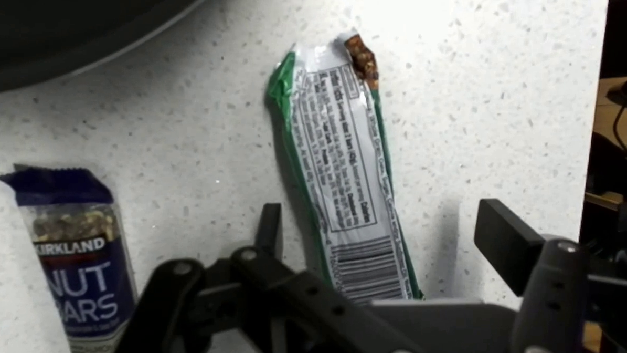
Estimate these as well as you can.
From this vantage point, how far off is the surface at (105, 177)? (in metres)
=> roughly 0.171m
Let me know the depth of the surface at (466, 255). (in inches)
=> roughly 7.5in
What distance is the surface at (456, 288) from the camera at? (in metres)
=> roughly 0.194m
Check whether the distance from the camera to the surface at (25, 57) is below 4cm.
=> no
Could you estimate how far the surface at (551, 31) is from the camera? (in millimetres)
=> roughly 164mm
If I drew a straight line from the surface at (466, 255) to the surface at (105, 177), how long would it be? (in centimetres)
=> roughly 17.4cm
